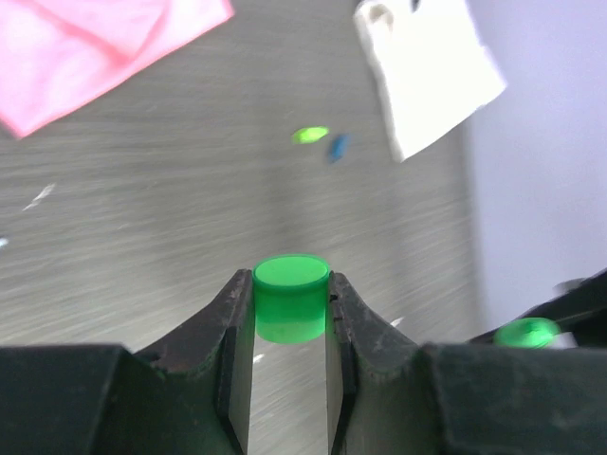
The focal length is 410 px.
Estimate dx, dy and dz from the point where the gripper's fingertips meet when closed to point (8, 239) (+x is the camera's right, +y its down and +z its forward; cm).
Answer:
(-19.5, -1.1, 12.2)

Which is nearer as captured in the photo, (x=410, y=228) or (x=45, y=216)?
(x=45, y=216)

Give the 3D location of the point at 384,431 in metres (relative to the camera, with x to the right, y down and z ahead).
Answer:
(0.011, 0.027, 0.055)

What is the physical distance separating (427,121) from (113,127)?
485 mm

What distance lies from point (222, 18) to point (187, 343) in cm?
39.1

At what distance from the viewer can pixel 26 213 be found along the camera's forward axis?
0.914 ft

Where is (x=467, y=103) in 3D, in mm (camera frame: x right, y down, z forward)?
(268, -203, 676)

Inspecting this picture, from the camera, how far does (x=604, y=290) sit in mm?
231

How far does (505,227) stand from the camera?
2.417 feet

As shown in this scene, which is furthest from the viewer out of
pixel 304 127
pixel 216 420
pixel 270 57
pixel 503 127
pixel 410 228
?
pixel 503 127

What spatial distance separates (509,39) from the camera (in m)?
0.692

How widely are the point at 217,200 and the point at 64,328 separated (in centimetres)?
16.9

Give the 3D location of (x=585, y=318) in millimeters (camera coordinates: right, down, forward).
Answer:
(165, 54, 242)

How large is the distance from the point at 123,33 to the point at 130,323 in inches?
8.97

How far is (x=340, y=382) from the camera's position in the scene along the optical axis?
7.8cm

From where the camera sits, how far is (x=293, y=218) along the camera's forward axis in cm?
46.4

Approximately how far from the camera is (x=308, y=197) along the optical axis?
484mm

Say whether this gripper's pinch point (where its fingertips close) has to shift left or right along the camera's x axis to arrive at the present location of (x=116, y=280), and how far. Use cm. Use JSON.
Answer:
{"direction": "left", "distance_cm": 14.3}

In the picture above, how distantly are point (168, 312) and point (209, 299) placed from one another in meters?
0.042

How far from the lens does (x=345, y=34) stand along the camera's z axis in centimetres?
54.4

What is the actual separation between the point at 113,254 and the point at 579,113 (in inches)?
27.17

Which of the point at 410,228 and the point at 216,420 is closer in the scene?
the point at 216,420

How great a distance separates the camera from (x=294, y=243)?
18.29 inches

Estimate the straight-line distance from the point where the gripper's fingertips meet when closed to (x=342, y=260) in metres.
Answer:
0.380

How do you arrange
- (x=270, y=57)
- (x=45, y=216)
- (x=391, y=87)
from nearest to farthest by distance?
(x=45, y=216) < (x=270, y=57) < (x=391, y=87)

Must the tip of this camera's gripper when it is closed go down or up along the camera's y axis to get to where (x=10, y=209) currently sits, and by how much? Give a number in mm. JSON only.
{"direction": "up", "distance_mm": 31}

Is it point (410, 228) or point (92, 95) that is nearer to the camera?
point (92, 95)
